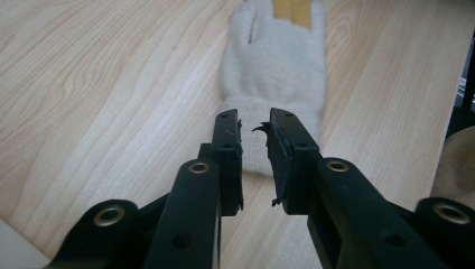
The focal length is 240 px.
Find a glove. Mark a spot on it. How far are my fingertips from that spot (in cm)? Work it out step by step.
Where the fingertips would meet: pixel (259, 148), depth ~ 11.2 cm
Glove: pixel (272, 75), depth ~ 17.7 cm
Ahead = object depth - fingertip depth = 17.7 - 11.2 = 6.5 cm
Right of the fingertips ~ 1.6 cm
Down from the fingertips ~ -4.9 cm
Distance = sqrt(ahead**2 + right**2 + down**2) = sqrt(6.5**2 + 1.6**2 + (-4.9)**2) = 8.3 cm
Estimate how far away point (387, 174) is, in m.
0.18
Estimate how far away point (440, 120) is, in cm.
20.8
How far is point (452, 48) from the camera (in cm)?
24.4
